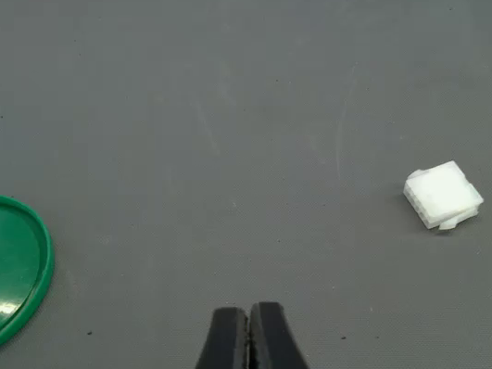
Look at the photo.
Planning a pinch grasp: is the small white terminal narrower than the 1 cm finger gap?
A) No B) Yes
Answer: A
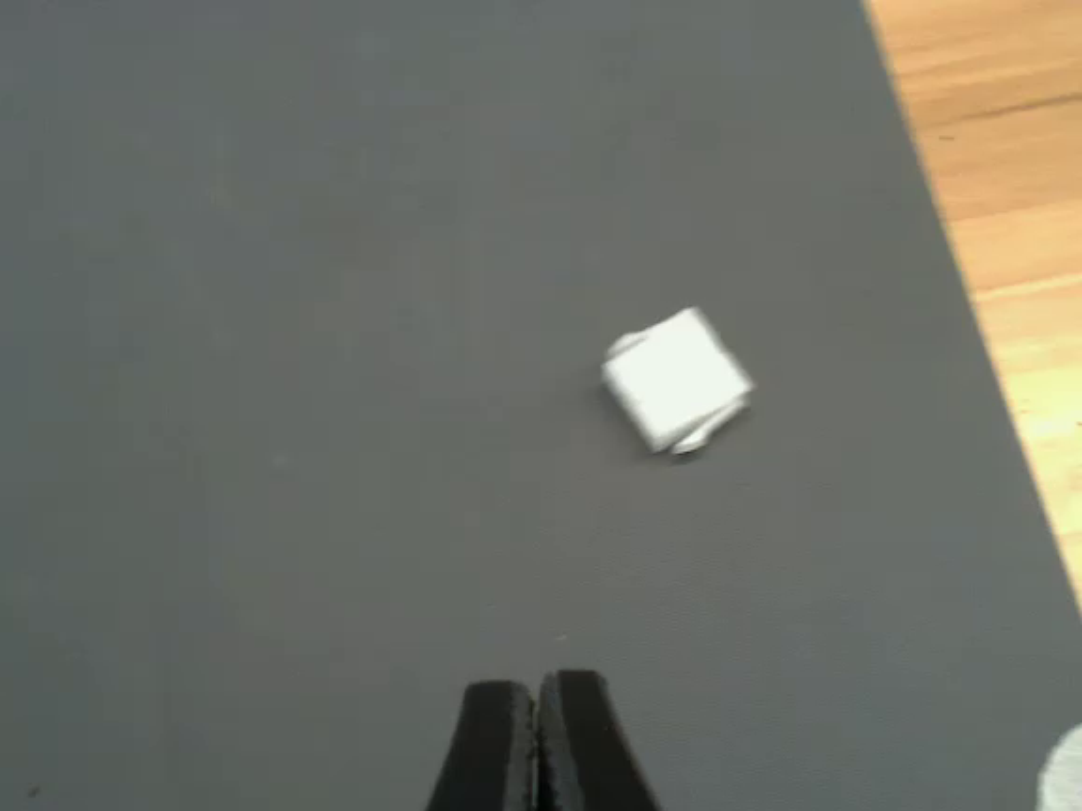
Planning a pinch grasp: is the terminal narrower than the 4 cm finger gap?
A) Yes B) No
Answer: A
